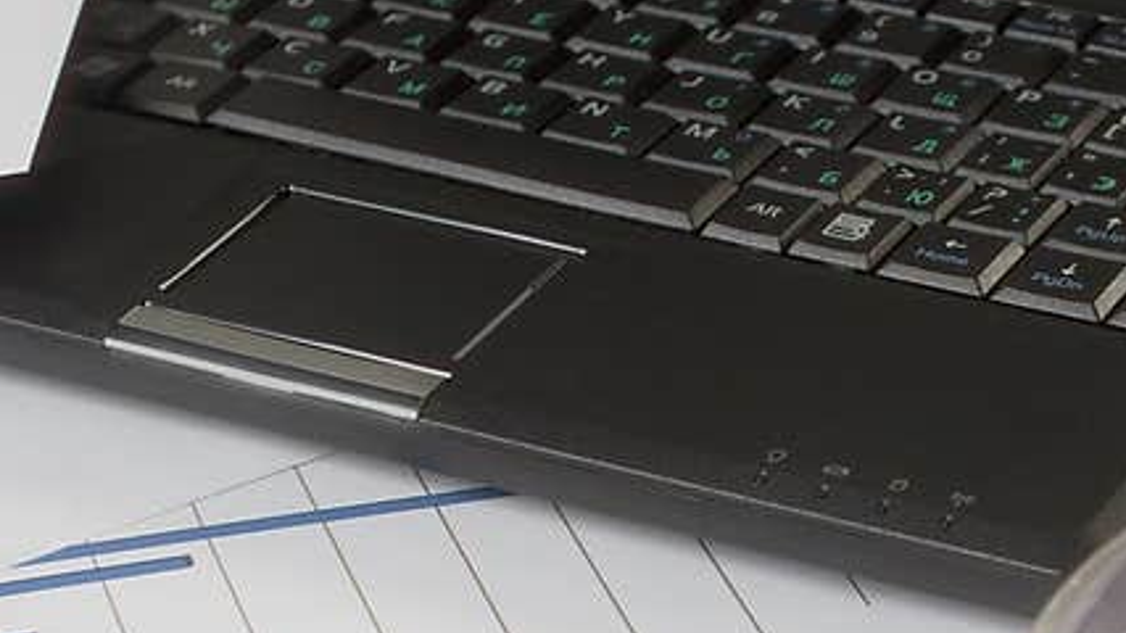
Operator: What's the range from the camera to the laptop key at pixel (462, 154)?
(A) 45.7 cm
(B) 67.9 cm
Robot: A
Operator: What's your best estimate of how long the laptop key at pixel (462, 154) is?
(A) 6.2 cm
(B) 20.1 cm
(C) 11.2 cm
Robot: A
